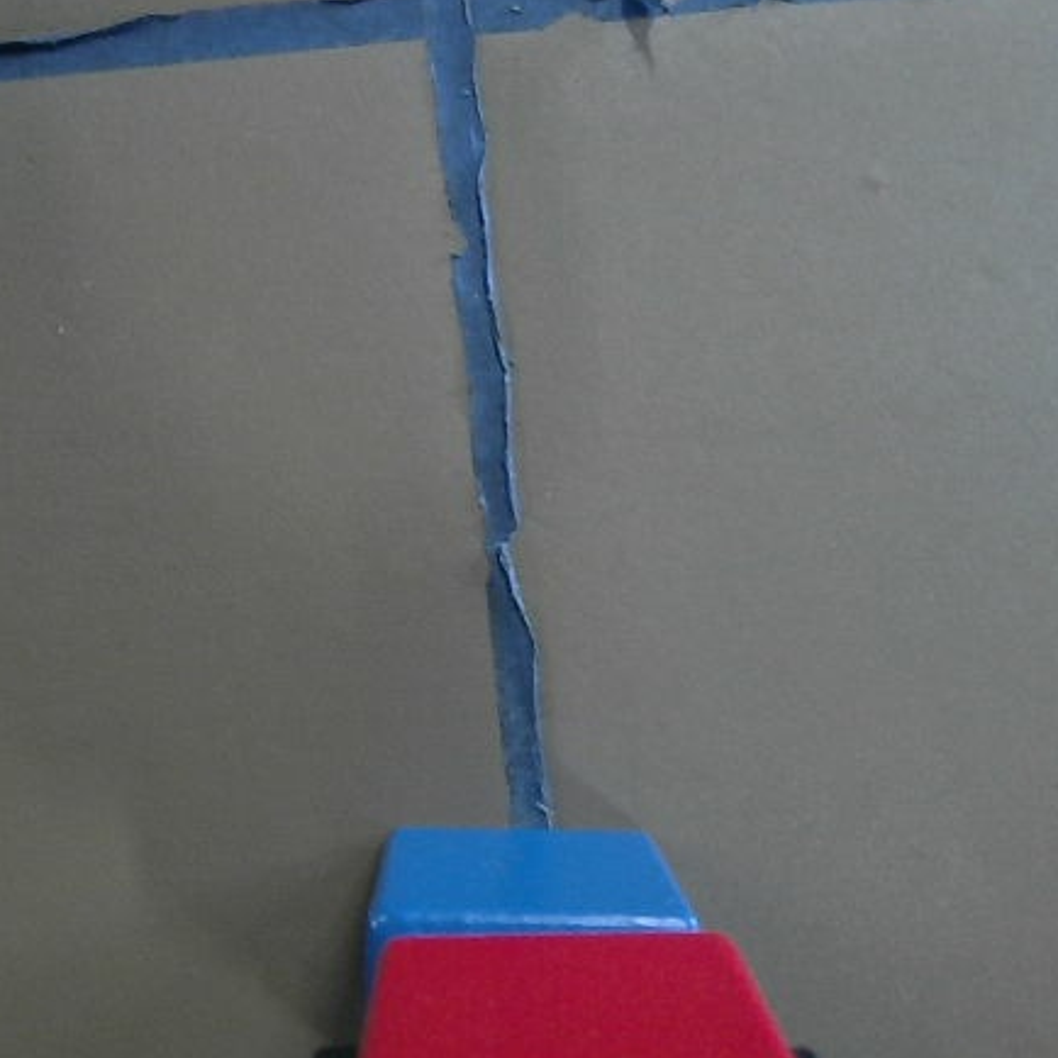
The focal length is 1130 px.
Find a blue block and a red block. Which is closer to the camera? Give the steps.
Blue block: at (449, 881), depth ≈ 19.0 cm
Red block: at (466, 1005), depth ≈ 13.9 cm
Comparison: 13.9 < 19.0
Answer: red block
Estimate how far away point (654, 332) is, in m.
0.22
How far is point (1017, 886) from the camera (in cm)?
22.3
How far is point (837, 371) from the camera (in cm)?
22.3
